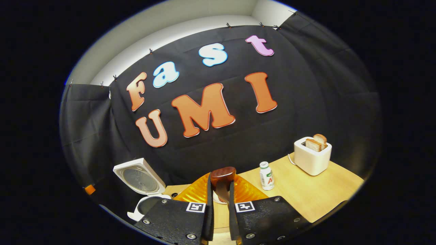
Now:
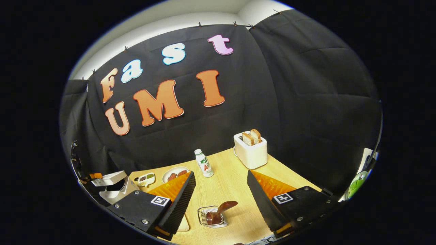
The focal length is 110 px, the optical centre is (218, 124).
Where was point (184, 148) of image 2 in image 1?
[235, 160]
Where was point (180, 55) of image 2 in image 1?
[221, 56]
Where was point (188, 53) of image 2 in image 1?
[230, 54]
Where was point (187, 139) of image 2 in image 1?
[238, 149]
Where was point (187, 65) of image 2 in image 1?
[232, 67]
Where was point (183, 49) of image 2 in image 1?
[223, 50]
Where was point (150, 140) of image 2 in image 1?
[193, 152]
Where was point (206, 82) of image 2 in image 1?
[257, 85]
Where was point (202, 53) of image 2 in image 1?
[245, 54]
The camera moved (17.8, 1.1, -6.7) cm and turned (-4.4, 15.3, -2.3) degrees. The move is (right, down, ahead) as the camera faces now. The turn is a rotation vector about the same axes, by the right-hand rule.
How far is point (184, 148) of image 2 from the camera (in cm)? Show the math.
Match in image 1: (235, 160)
Lens distortion: too large to triangulate
Estimated depth ~ 82.2 cm
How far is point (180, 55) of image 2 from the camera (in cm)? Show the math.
Match in image 1: (221, 56)
Lens distortion: too large to triangulate
Estimated depth ~ 66.5 cm
